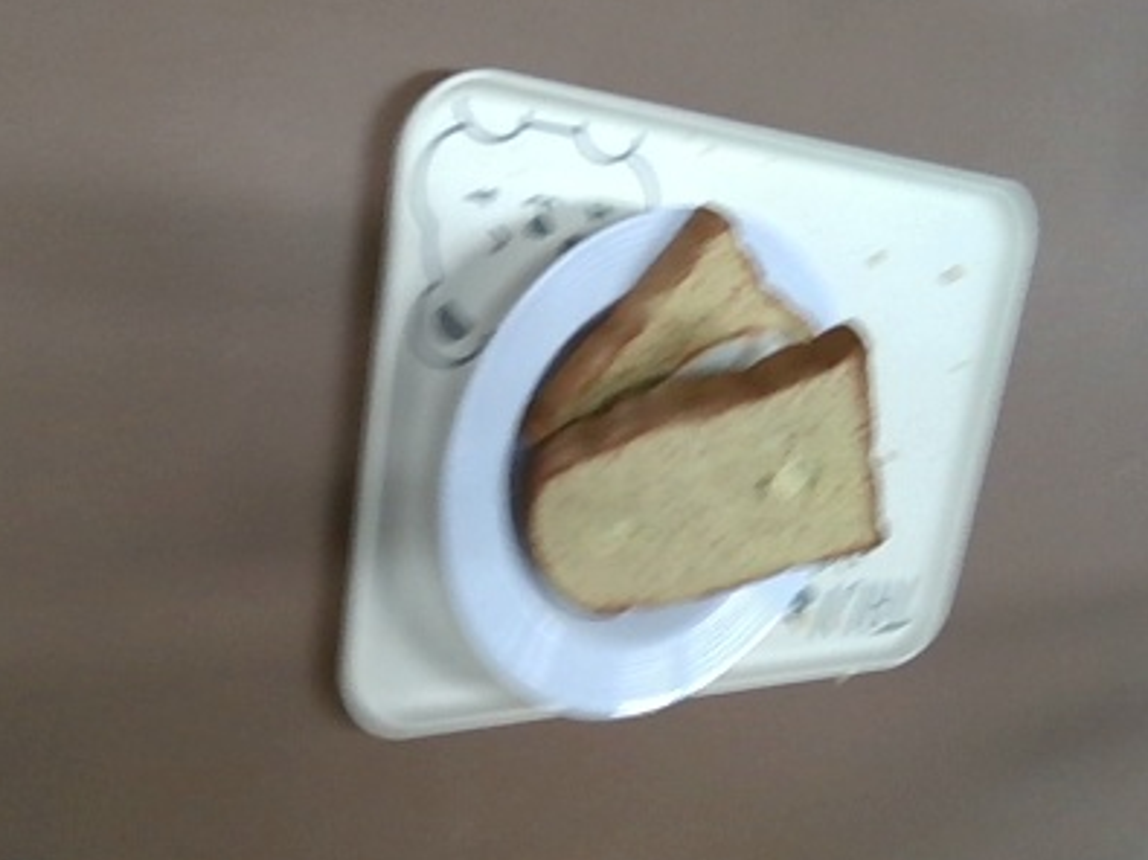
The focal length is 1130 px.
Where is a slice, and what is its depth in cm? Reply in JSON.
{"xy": [713, 483], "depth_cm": 44.7}
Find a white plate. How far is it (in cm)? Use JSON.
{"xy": [576, 663], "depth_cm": 49.9}
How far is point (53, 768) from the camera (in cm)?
41.4
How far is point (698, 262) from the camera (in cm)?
43.6
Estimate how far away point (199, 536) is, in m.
0.419
